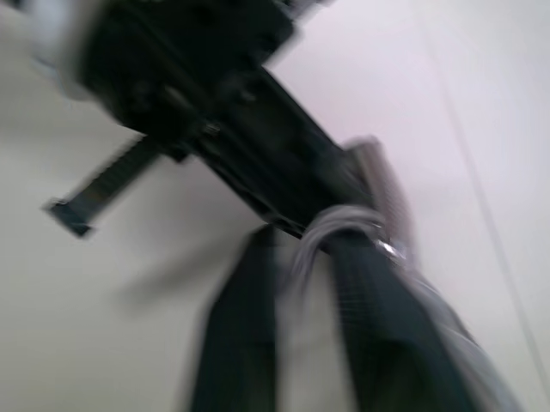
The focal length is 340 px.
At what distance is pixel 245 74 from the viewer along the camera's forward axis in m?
0.09

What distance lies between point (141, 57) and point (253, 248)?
5.6 centimetres

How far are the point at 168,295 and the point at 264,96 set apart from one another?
0.281 feet

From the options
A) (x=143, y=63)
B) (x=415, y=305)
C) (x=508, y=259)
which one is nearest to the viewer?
(x=415, y=305)

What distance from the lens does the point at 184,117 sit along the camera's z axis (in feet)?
0.31

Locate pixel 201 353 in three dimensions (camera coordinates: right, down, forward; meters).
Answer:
(-0.013, 0.027, 0.062)

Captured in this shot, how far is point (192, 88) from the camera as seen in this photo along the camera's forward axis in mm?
90

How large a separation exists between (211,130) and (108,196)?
0.04m

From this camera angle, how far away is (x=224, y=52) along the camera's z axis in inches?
3.51

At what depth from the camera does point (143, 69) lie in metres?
0.09

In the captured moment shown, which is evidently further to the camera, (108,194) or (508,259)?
(508,259)

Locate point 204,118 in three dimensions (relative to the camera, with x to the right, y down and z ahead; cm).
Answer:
(-1.9, -2.4, 9.5)

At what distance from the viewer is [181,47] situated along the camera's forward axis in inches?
3.37

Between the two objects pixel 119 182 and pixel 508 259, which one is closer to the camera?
pixel 119 182

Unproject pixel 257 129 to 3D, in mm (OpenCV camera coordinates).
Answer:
(-4, -23, 100)

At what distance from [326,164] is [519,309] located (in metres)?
0.21

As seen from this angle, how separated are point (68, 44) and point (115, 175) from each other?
0.124ft

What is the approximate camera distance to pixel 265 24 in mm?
90

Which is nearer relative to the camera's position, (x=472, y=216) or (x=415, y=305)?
(x=415, y=305)

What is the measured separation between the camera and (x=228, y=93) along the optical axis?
3.67 inches

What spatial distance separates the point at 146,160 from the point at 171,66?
0.03 m

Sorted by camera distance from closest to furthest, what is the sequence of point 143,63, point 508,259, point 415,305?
point 415,305 < point 143,63 < point 508,259

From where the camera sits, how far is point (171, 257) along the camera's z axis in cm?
13.6
